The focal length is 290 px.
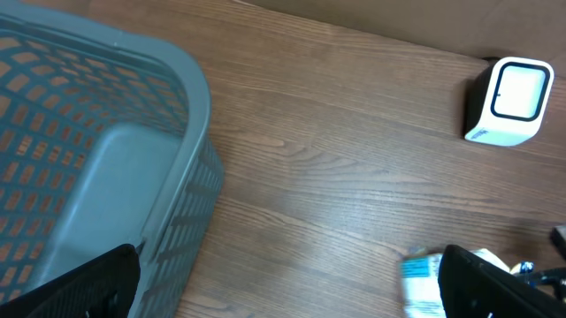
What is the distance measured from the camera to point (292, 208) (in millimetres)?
490

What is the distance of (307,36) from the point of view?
56.1 centimetres

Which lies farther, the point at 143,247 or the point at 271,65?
the point at 271,65

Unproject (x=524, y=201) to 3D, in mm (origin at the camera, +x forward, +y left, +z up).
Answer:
(478, -405, -71)

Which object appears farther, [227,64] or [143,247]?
[227,64]

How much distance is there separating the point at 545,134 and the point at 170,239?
0.626 meters

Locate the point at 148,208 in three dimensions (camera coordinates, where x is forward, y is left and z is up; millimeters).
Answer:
(474, 225, -82)

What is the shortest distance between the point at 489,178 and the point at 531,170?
7.3 centimetres

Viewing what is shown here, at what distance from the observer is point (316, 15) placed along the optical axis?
0.567 m

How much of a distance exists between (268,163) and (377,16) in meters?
0.339

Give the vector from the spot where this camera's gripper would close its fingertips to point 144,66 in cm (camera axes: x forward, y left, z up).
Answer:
(16.9, 12.8, 12.0)

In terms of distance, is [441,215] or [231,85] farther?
[231,85]

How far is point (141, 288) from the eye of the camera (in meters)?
0.216

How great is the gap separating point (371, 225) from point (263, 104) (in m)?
0.287

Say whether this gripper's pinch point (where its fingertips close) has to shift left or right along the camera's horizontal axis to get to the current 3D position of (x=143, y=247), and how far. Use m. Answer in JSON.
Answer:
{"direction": "left", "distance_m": 0.101}

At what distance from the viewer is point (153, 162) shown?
0.491 m

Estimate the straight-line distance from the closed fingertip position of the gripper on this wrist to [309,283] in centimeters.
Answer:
40.5

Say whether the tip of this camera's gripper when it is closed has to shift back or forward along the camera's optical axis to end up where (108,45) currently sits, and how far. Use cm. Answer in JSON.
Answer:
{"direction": "forward", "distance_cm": 15.9}

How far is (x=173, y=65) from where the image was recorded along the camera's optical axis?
0.241 meters

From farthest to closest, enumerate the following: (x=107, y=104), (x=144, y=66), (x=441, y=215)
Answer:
(x=441, y=215), (x=107, y=104), (x=144, y=66)

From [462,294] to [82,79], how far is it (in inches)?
17.01

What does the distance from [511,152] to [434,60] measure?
8.38 inches

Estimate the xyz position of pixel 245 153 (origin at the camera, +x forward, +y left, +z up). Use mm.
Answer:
(514, 69, 11)

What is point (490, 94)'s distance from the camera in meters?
0.444

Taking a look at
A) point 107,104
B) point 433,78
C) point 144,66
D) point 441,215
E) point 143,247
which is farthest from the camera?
point 433,78

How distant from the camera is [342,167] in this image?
50.2 cm

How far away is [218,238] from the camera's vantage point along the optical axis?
0.483m
